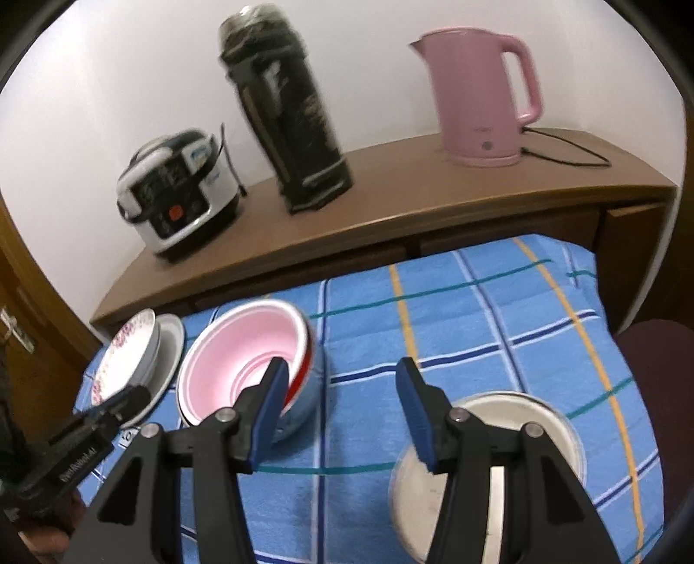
How far back from the lens is the surface at 257,237? In inches, please. About 14.1in.
Tell me: the surface at 142,189 or the surface at 277,463, which is nearer the camera? The surface at 277,463.
Please tell me the depth of the surface at 336,327 as seen from the camera. In inches, please. About 10.1in.
What distance is the surface at 155,181 from the camera at? In inches, please. About 12.5in.
Give the depth of the surface at 295,112 relative to the camera. In inches, please. About 11.1in.
how far the surface at 206,429 from the surface at 336,327
In inches, please. About 7.7in.
How far from the surface at 295,112 is the surface at 257,237? In inches, please. About 7.2in.
